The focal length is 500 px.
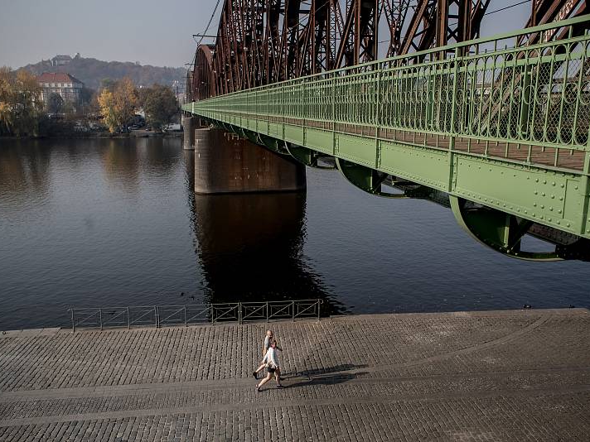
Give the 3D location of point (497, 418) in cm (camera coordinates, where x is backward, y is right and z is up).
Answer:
(-1435, 589, -575)

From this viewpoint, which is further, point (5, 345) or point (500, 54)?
point (5, 345)

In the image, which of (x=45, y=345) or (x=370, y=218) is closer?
(x=45, y=345)

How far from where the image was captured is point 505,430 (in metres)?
13.8

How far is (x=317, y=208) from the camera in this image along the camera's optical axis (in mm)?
51486

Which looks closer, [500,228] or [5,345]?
[500,228]

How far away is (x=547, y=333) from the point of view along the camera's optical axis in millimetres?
19643

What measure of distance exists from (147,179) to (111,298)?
147 feet

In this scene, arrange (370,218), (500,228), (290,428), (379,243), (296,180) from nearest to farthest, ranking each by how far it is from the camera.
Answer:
(500,228) < (290,428) < (379,243) < (370,218) < (296,180)

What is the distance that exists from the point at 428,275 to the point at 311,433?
19105mm

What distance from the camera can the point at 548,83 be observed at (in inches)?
310

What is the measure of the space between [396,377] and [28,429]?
11.1 metres

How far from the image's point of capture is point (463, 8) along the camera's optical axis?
45.6 ft

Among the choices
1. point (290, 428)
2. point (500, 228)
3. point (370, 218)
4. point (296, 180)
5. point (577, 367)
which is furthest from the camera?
point (296, 180)

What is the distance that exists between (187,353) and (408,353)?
805 cm

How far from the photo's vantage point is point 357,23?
68.4 ft

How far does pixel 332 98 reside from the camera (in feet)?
62.1

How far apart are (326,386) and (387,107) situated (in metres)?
8.99

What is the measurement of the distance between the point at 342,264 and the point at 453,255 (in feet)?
26.2

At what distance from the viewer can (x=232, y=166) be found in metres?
58.2

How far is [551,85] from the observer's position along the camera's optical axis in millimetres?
7811

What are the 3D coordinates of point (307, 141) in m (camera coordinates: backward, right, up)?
(-21.04, 0.55, 3.38)

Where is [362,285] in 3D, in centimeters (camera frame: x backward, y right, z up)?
(-3000, 408, -388)
